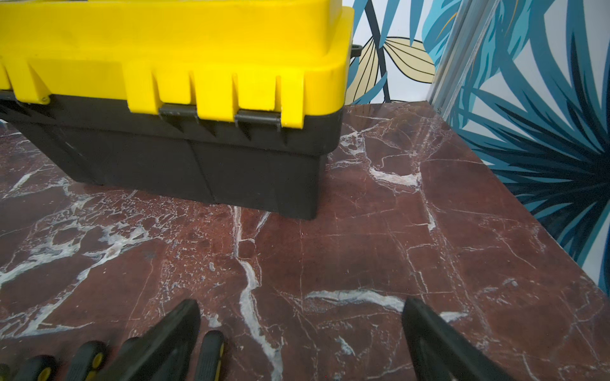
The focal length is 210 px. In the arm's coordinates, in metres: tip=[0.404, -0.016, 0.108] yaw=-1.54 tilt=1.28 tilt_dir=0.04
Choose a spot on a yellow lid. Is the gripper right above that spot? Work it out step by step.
Yellow lid: pixel (166, 99)
Where the gripper would land: (304, 359)
Gap right in the picture ≈ -0.085 m
Gap up in the picture ≈ 0.100 m
Picture right, in the arm's axes = (cos(yaw), sin(yaw)) = (cos(-1.54), sin(-1.54)) = (0.031, -1.000)
Picture up, in the arm's axes = (-sin(yaw), cos(yaw)) = (1.000, 0.031)
Move = gap right × picture right + gap up × picture up = -0.085 × (0.031, -1.000) + 0.100 × (1.000, 0.031) = (0.097, 0.088) m
New position = tip + move = (0.404, -0.016) + (0.097, 0.088) = (0.501, 0.072) m
Length of the move = √(0.097² + 0.088²) = 0.131 m
Lined up (within 0.02 m)? 0.131 ≥ 0.02, so no
